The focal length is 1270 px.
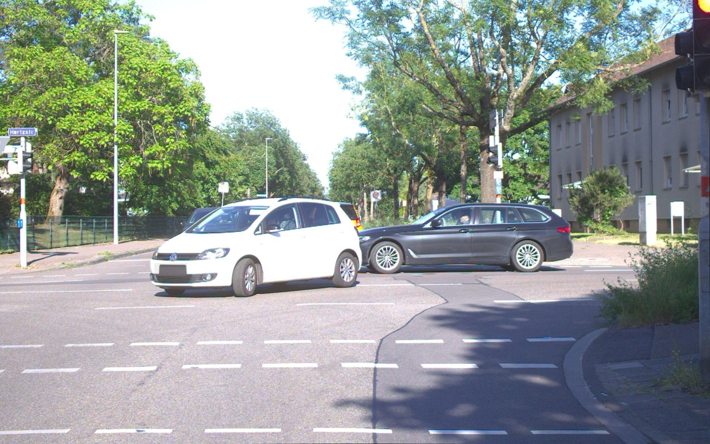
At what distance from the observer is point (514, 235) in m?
26.4

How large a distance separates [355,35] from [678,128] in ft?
67.3

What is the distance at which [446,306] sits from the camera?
720 inches

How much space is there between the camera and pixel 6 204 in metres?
42.1

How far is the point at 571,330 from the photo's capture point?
14.4 meters

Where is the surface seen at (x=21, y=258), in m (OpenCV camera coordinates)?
(-8.81, 1.09, 33.70)

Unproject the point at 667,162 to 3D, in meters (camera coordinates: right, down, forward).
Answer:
(13.49, -2.35, 54.26)

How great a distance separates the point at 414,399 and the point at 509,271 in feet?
57.6

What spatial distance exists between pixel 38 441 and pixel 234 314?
889cm

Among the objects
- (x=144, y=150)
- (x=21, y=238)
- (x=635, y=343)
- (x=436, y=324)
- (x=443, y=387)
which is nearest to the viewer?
(x=443, y=387)

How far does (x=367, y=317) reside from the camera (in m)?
16.1

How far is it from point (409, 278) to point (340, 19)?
16145mm

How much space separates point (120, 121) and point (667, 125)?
906 inches

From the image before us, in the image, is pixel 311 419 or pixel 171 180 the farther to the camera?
pixel 171 180

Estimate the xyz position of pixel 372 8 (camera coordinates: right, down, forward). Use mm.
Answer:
(621, -6381, 38906)

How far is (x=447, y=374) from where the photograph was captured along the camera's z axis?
1108 centimetres

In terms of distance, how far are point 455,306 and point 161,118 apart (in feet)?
124

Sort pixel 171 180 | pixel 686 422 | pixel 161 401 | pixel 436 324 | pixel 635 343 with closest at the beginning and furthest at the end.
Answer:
pixel 686 422 < pixel 161 401 < pixel 635 343 < pixel 436 324 < pixel 171 180

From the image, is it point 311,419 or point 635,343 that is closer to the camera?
point 311,419

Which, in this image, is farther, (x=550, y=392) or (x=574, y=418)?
(x=550, y=392)

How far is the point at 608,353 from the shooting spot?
12413mm

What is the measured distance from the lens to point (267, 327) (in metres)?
15.1

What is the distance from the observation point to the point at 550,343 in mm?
13283
